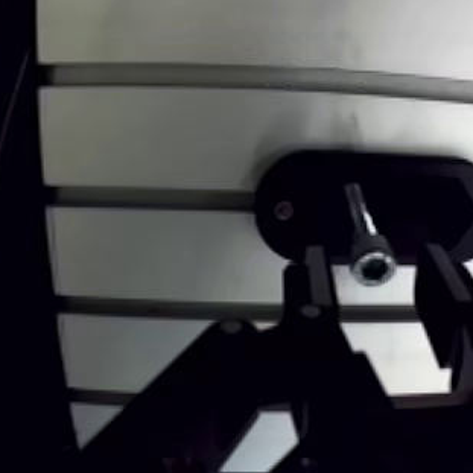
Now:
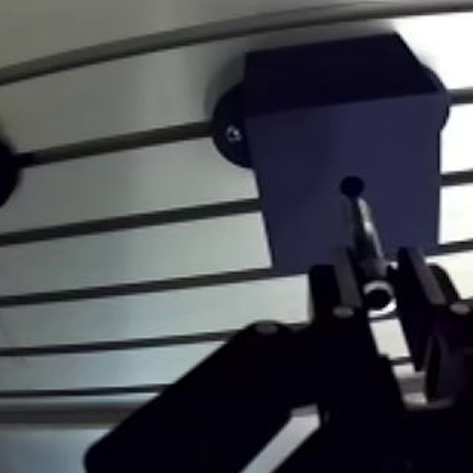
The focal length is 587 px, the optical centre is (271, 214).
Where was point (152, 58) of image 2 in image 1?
out of view
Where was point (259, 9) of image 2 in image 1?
out of view
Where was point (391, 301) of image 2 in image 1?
on the gripper
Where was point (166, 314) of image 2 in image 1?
out of view
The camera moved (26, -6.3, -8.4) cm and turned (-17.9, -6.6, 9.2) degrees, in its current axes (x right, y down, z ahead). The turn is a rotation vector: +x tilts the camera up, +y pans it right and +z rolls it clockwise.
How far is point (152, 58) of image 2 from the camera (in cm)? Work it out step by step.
In image 1: out of view, so can't triangulate
Estimated depth ≈ 27.1 cm
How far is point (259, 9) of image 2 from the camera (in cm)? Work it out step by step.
In image 1: out of view, so can't triangulate
Estimated depth ≈ 25.7 cm
